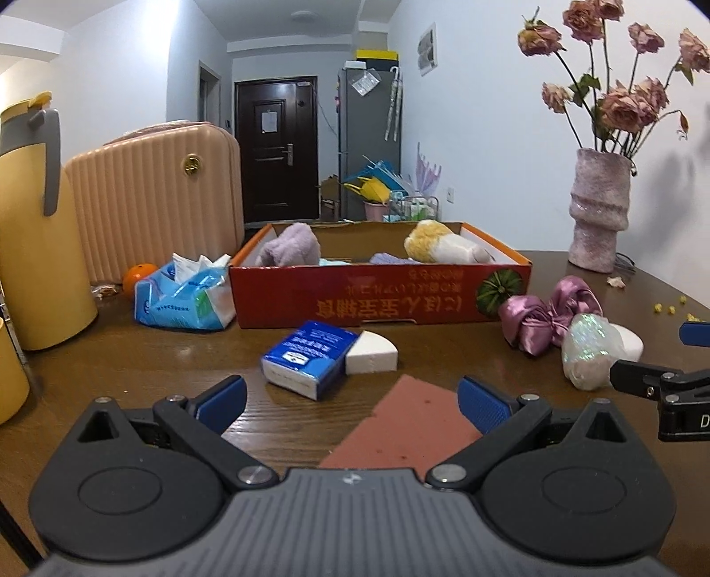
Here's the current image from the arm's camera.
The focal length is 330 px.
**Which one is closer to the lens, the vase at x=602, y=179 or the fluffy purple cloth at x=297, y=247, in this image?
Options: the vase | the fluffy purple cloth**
the fluffy purple cloth

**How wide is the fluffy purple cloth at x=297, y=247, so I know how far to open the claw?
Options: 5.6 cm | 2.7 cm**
5.6 cm

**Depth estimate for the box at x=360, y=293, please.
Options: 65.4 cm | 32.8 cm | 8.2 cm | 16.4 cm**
32.8 cm

